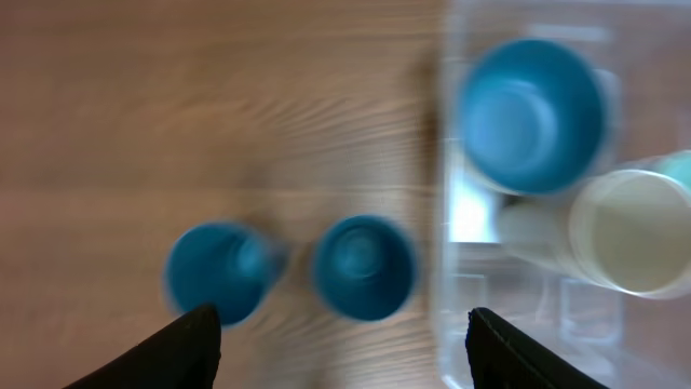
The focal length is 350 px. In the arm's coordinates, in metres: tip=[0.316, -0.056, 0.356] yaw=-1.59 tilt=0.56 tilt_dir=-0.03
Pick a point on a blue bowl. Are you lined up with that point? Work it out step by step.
Blue bowl: at (533, 102)
Where the gripper would land: (343, 251)
Error right in the image ≈ 0.233 m
Error up in the image ≈ 0.186 m
Image right, in the arm's axes = (cos(yaw), sin(yaw)) = (cos(-1.59), sin(-1.59)) = (-0.019, -1.000)
Image up, in the arm's axes = (-sin(yaw), cos(yaw)) = (1.000, -0.019)
Move = error right * image right + error up * image up = 0.233 * (-0.019, -1.000) + 0.186 * (1.000, -0.019) = (0.182, -0.237) m
Target = tip + move = (0.316, -0.056) + (0.182, -0.237) = (0.498, -0.293) m
Length of the move = sqrt(0.182^2 + (-0.237)^2) = 0.299 m
Lined up (within 0.02 m)? 0.299 >= 0.02, so no
